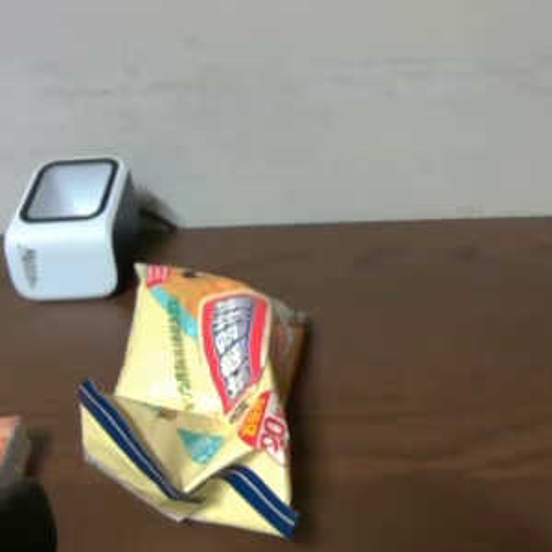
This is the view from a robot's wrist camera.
Prompt: Which direction, left or right, would a camera pan that heads away from the white barcode scanner?
A) left
B) right
Response: B

Prompt: After spinning the image a full circle, would the white barcode scanner lie right or left of centre?
A) left
B) right
Response: A

